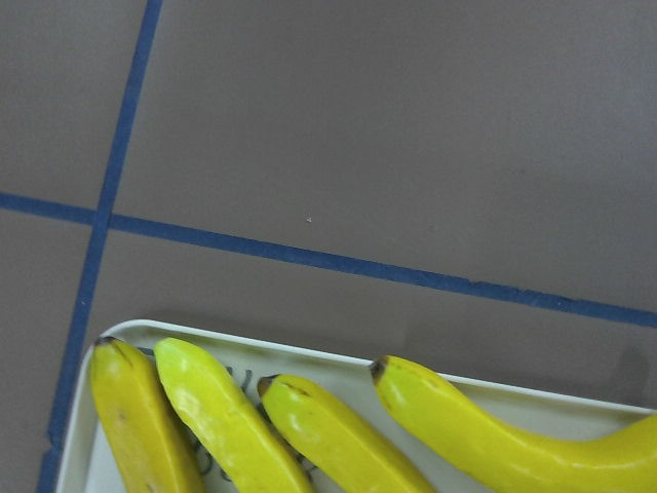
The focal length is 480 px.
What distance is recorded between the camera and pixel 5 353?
28.9 cm

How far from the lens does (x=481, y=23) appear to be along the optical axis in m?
0.33

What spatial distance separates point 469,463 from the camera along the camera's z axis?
24.6 cm

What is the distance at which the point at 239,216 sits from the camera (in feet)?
1.00

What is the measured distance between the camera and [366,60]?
32.0 cm

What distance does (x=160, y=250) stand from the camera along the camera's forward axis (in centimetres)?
30.0

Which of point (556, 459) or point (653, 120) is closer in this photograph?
point (556, 459)

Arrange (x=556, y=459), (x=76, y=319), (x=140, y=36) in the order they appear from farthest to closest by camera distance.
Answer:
1. (x=140, y=36)
2. (x=76, y=319)
3. (x=556, y=459)

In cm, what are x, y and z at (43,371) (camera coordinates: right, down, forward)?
(-17.3, 7.4, 28.8)

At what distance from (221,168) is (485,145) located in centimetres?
17.4

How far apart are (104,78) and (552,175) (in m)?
0.30

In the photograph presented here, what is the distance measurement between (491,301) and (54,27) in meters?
0.34

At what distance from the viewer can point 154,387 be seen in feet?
0.85

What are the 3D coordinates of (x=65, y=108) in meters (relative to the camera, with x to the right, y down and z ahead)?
(-0.171, -0.091, 0.309)

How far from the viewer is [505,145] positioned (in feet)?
1.04

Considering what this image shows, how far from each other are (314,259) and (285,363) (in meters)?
0.07

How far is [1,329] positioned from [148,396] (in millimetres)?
114

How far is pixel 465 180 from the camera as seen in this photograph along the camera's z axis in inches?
12.29

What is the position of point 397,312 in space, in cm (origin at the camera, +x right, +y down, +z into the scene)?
(4.3, 4.0, 30.0)

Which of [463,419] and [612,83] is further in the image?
[612,83]

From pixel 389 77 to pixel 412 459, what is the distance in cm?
24.3

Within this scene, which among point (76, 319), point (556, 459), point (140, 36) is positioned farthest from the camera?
point (140, 36)
